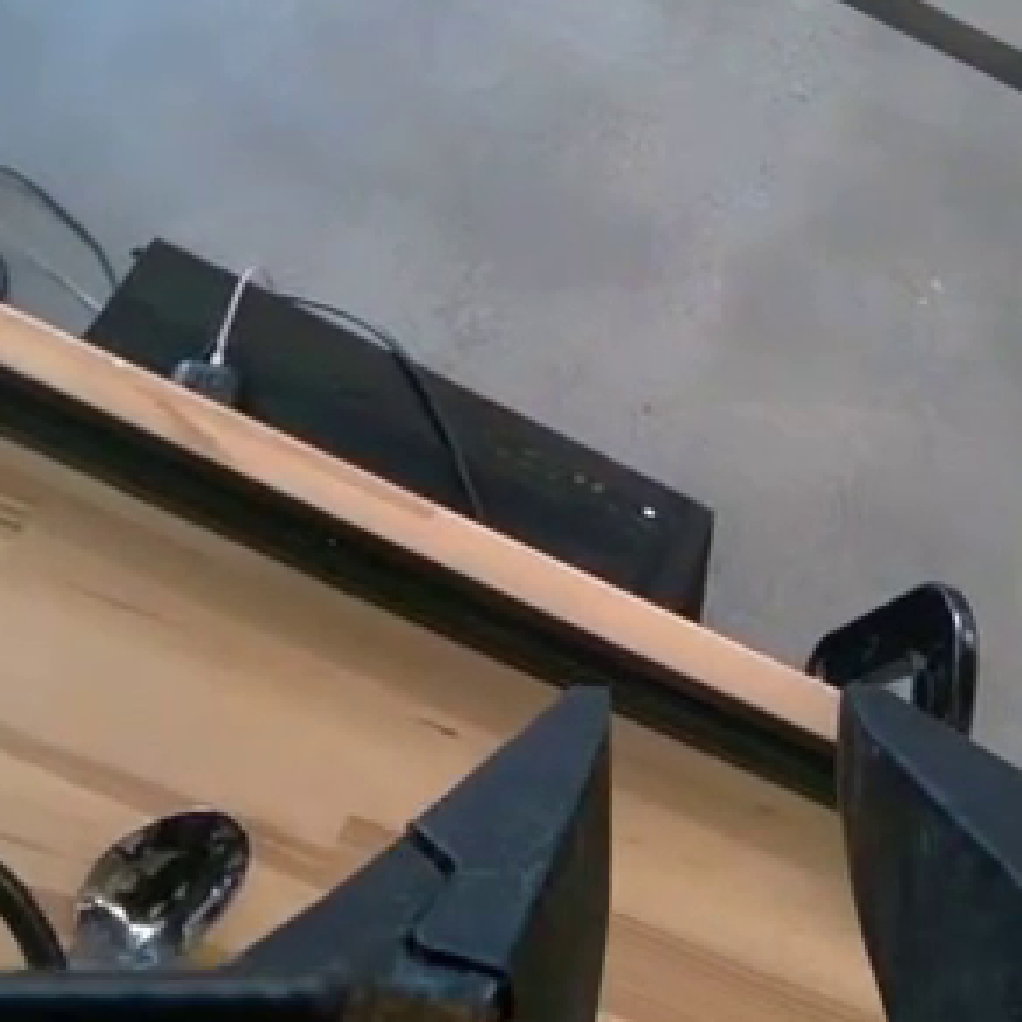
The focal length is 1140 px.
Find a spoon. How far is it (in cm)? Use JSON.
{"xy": [162, 883], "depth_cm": 37.3}
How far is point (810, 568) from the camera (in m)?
1.41
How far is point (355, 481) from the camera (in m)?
0.42
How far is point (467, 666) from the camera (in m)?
0.42
